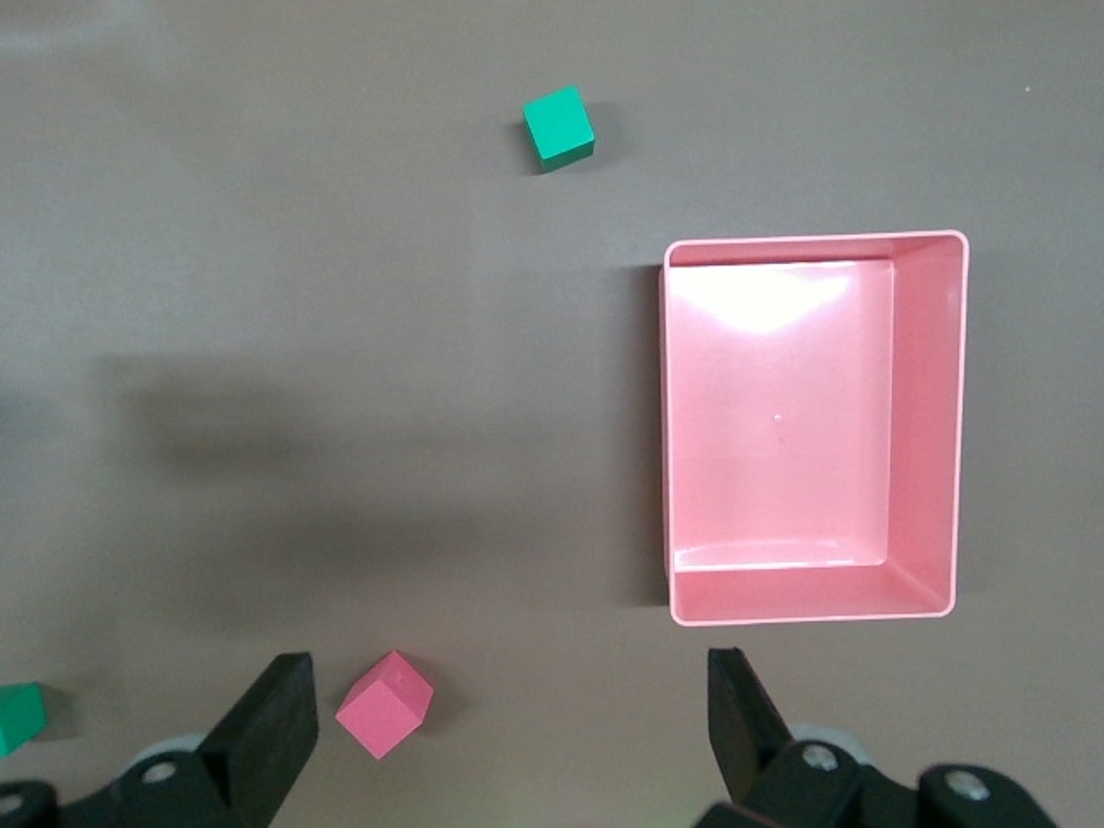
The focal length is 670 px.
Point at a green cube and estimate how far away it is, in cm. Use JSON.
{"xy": [558, 121], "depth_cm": 56.7}
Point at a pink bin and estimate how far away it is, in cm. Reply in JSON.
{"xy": [815, 349], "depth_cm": 63.5}
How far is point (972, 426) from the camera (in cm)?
64.1
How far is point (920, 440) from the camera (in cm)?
60.0
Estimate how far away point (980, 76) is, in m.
0.601
